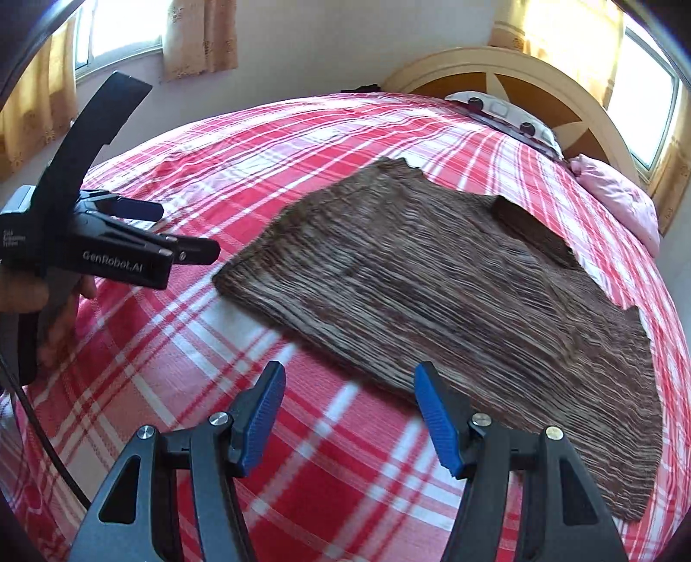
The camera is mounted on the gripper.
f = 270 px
**Question:** Could you tell me how far apart the spot at pixel x=285, y=480 and the spot at pixel x=498, y=156 really are?
**Answer:** 0.756 m

**Question:** Could you tell me how far apart the spot at pixel x=144, y=272 and the spot at pixel x=356, y=199 really are?
**Answer:** 0.179 m

**Question:** Could you tell me how far apart the spot at pixel x=383, y=333 and the spot at pixel x=366, y=516 really are?
**Answer:** 0.106 m

**Question:** Which is at a greater distance from the camera, the spot at pixel x=498, y=156 or the spot at pixel x=383, y=333?
**Answer:** The spot at pixel x=498, y=156

**Question:** How far into the scene is the spot at pixel x=366, y=516, counting from the camera?
**Answer:** 0.093 m

**Question:** Which is closer to the camera if you compare the spot at pixel x=356, y=199 and the spot at pixel x=285, y=480?
**Answer:** The spot at pixel x=285, y=480

